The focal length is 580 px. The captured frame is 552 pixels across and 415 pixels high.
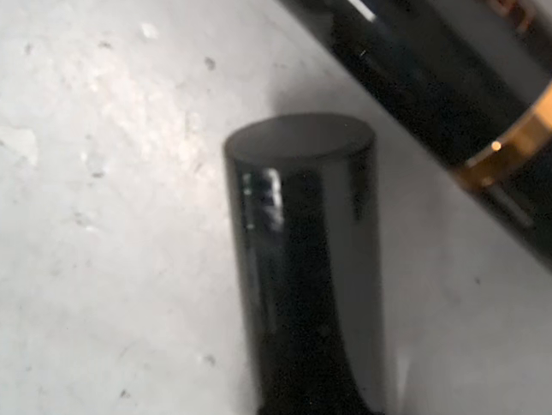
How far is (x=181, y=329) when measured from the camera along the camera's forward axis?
10.5cm

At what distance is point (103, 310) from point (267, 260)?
0.154ft

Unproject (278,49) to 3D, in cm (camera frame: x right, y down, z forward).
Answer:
(0.1, -2.1, 8.0)

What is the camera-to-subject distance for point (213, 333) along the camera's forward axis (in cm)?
10.3

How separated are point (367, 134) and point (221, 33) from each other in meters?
0.026

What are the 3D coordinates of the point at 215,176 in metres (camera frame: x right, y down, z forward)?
(-0.009, -0.005, 0.091)

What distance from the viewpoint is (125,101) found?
8.9 cm

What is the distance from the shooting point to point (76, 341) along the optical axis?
112 millimetres

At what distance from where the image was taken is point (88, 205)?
9.9cm

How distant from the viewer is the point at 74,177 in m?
0.097

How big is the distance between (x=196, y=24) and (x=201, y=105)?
0.011 meters

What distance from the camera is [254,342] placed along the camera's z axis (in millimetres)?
80

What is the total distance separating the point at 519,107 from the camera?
0.189 feet

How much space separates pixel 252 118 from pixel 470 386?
0.054 metres

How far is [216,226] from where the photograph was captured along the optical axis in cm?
9.4

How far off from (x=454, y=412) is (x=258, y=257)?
4.8cm

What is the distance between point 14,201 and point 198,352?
4.0cm

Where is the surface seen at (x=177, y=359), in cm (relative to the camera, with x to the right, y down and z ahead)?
(-1.7, 2.4, 10.8)
